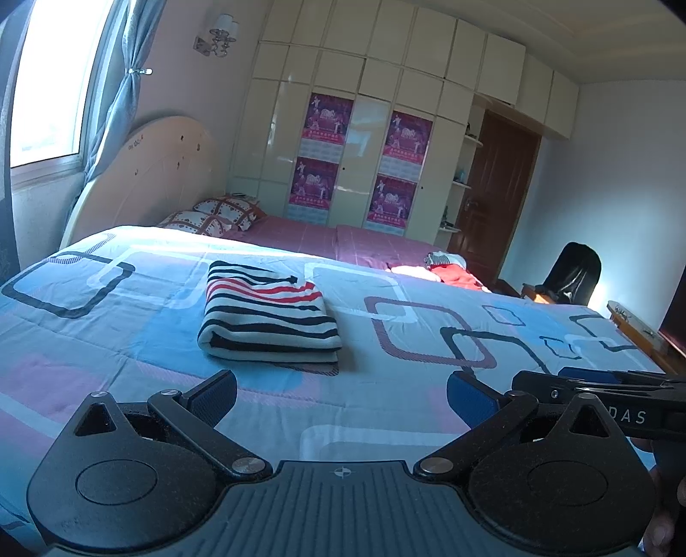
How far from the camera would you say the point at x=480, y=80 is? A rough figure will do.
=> 245cm
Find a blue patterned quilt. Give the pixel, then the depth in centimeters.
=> x=128, y=334, 42cm
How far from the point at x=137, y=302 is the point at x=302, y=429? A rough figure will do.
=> 39cm
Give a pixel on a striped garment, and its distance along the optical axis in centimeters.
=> x=268, y=319, 48cm
